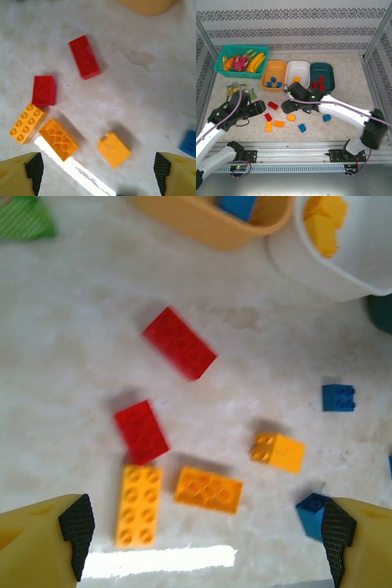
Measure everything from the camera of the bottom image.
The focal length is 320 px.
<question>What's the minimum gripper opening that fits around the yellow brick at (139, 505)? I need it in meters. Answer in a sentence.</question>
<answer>To grasp the yellow brick at (139, 505), the gripper must open about 0.032 meters.</answer>
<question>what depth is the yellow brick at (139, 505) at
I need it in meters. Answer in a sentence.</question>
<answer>The yellow brick at (139, 505) appears at a camera distance of 0.261 meters.</answer>
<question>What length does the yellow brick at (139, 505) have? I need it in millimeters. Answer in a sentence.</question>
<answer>At full length, the yellow brick at (139, 505) measures close to 65 millimeters.</answer>
